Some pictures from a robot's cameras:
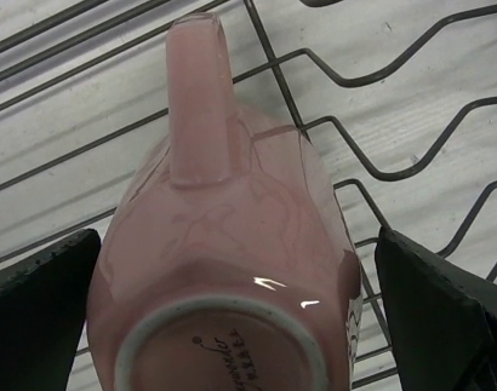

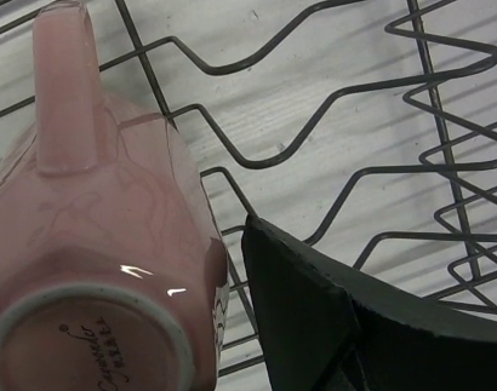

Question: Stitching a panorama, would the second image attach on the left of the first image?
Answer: no

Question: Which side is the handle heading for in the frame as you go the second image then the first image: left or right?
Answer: right

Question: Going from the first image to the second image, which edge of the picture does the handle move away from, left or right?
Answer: right

